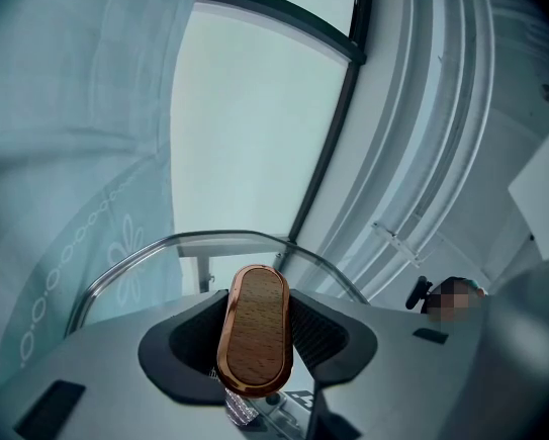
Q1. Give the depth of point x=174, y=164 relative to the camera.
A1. 762 mm

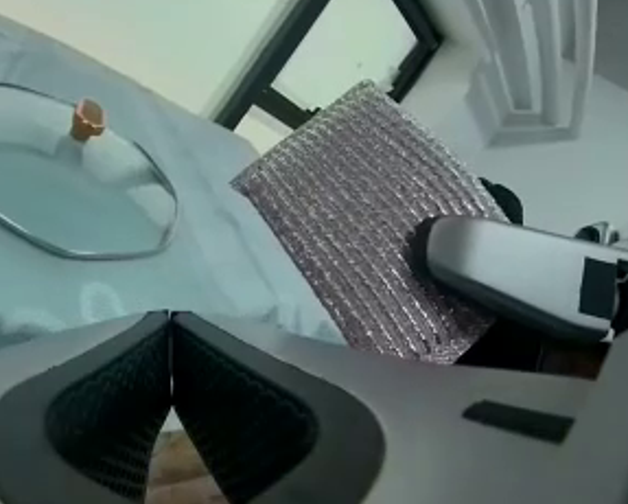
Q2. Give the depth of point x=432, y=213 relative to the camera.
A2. 145 mm

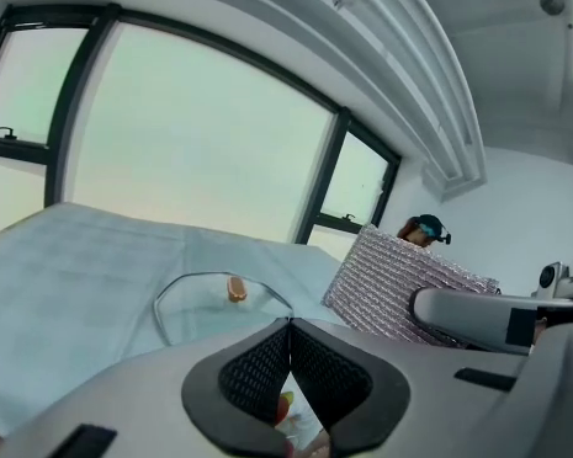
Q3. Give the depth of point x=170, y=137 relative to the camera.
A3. 901 mm

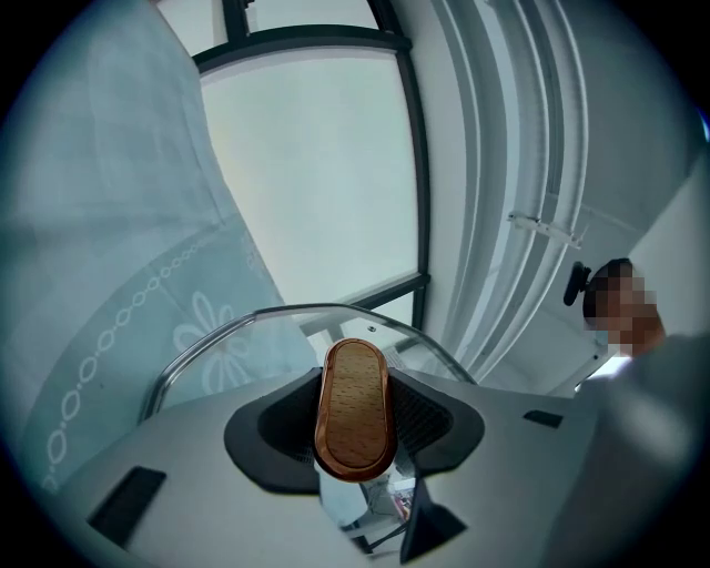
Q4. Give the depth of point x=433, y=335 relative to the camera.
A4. 1626 mm

